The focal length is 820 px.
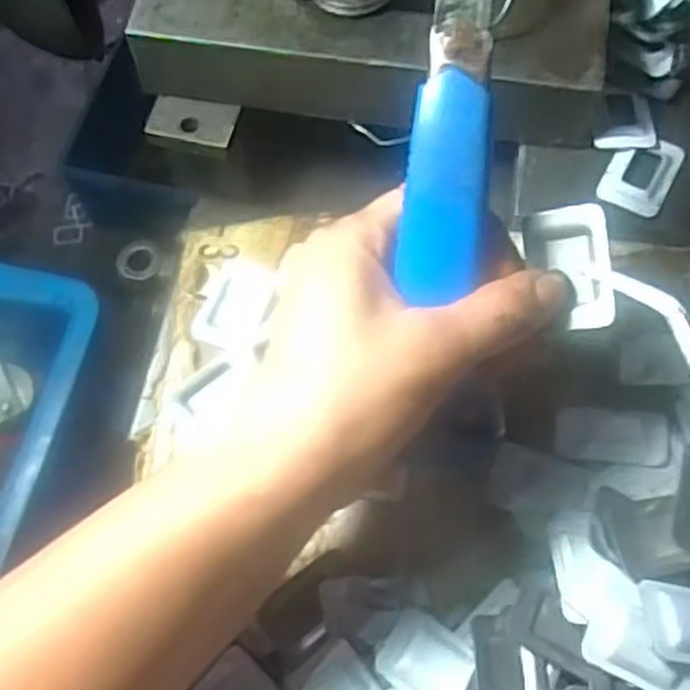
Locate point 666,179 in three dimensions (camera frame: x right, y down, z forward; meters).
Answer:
(0.136, -0.070, 0.350)

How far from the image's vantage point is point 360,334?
246 millimetres

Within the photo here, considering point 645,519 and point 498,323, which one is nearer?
point 498,323

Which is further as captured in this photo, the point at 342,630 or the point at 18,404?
the point at 18,404

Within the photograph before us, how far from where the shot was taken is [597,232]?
26.9 centimetres

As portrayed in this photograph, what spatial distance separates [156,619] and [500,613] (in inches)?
4.80

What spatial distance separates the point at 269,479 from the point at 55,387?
10.59 inches

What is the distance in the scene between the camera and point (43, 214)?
1.418m

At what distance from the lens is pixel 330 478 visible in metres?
0.238

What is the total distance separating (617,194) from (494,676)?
19.7 centimetres

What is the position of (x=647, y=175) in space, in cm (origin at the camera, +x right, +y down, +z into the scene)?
(12.8, -7.2, 35.0)

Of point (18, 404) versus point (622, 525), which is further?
point (18, 404)

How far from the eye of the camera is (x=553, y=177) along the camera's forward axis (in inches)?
13.98

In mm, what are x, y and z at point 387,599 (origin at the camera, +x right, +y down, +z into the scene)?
(15, 93, 306)

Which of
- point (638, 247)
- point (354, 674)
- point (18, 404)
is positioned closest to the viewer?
point (354, 674)

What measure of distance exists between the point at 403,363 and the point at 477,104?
8.2cm

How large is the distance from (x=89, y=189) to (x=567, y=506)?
1052 mm

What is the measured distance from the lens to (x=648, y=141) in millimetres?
355

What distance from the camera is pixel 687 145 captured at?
1.182 ft

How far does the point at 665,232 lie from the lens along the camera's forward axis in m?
0.348

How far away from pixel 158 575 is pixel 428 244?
128 mm

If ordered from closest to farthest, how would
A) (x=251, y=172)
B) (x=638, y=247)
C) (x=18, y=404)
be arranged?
(x=638, y=247) < (x=251, y=172) < (x=18, y=404)

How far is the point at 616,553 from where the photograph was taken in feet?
0.960
